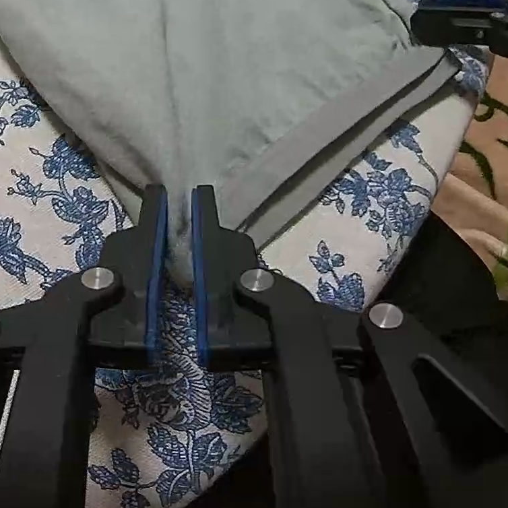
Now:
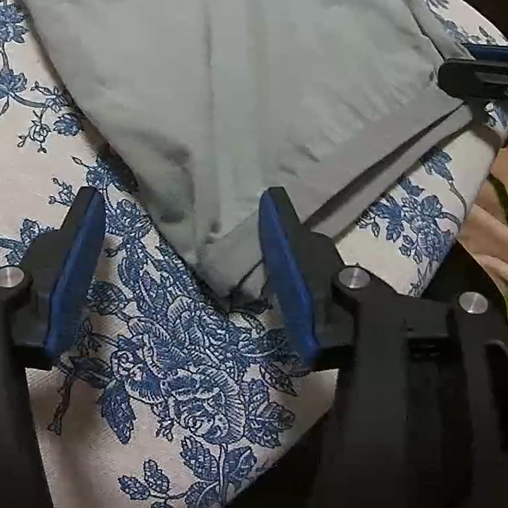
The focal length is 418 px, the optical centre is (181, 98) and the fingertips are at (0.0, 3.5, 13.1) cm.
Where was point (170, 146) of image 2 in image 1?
[126, 132]
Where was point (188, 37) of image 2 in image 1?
[145, 24]
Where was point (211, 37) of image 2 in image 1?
[167, 23]
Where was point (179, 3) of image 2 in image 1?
out of view
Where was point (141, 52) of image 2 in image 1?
[94, 40]
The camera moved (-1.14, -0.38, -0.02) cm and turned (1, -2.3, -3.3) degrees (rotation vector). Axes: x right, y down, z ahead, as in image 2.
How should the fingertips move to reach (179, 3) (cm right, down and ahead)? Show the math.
Match in image 1: out of view, so can't triangulate
Depth ≈ 19.5 cm
Right of the camera = (x - centre x) * depth / focal length = (179 - 181) * 19.5 / 418 = -0.1 cm
Down from the camera = (y - centre y) * depth / focal length = (3 - 98) * 19.5 / 418 = -4.4 cm
Offset = (right, down, depth) - fingertips = (-0.1, -4.4, 19.5) - (0.0, 3.5, 13.1) = (-0.1, -7.9, 6.4) cm
Would closing now pinch that exact spot? no
